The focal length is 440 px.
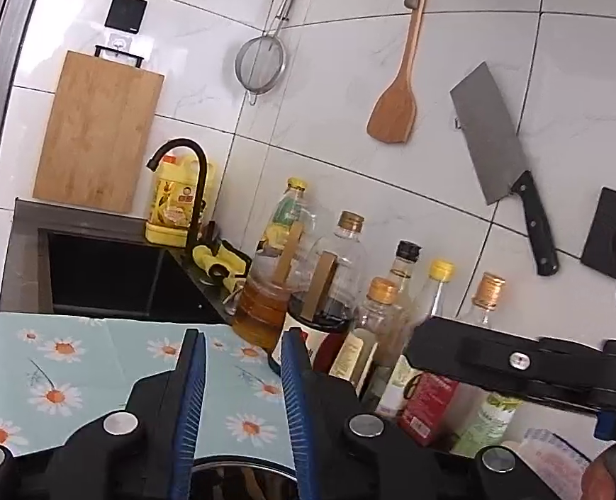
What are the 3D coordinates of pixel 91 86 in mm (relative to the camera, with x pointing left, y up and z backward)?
(503, 387, -890)

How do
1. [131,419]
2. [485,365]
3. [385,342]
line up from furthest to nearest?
[385,342]
[485,365]
[131,419]

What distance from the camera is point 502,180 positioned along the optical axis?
522 mm

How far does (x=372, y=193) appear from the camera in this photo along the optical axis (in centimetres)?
72.5

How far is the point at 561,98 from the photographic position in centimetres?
46.2

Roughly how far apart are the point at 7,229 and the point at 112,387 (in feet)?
2.321

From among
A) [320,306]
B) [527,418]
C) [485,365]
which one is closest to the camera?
[485,365]

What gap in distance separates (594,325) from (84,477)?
51.1 cm

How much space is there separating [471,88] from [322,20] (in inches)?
18.56

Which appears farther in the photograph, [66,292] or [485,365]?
[66,292]

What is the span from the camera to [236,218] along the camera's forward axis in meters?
1.096

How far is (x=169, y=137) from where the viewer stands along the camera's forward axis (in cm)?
106.6

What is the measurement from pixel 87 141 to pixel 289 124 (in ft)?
1.596

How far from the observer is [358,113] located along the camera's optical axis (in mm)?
770

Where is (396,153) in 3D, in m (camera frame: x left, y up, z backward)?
(-0.146, 0.154, -0.689)

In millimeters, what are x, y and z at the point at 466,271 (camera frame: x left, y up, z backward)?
(-216, -30, -569)

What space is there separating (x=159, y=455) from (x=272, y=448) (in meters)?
0.444

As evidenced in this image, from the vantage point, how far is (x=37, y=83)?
83.0cm

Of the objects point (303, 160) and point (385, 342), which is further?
point (303, 160)

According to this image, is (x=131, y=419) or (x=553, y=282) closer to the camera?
(x=131, y=419)

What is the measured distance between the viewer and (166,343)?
626mm

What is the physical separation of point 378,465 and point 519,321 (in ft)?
1.624

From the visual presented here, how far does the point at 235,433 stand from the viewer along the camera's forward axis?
1.571ft
